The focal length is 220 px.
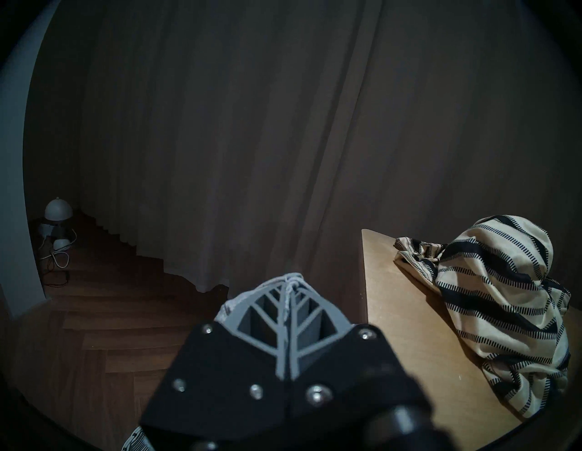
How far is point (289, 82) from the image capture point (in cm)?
83.8

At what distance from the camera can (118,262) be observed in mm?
1194

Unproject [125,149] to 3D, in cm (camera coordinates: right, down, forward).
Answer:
(-94.6, -43.7, 117.4)

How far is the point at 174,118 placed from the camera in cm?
102.6

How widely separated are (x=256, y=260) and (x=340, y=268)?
1.344 feet

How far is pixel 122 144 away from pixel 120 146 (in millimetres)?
31

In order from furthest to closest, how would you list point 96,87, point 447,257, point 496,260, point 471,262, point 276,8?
point 96,87
point 276,8
point 447,257
point 471,262
point 496,260

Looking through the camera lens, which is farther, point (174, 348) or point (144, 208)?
point (144, 208)

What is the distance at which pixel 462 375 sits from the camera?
0.405 ft

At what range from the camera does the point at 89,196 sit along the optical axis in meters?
1.441

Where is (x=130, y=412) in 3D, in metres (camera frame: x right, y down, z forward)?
(-0.509, 0.611, 0.552)

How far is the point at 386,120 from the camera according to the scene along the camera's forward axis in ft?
2.566

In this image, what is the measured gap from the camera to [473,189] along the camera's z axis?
30.30 inches

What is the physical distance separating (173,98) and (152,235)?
778 millimetres

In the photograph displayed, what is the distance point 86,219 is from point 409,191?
213.0 cm

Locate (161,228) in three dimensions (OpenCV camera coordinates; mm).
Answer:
(-743, 26, 1253)

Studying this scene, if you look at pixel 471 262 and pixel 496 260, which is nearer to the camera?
pixel 496 260

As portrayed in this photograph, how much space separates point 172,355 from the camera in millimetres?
810

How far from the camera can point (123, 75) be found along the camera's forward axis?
1.070 meters

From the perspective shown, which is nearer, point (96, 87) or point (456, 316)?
point (456, 316)

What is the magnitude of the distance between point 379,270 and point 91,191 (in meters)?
1.958

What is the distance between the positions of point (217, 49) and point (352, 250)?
106.7 centimetres

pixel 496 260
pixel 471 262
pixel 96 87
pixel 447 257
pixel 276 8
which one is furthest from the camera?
pixel 96 87
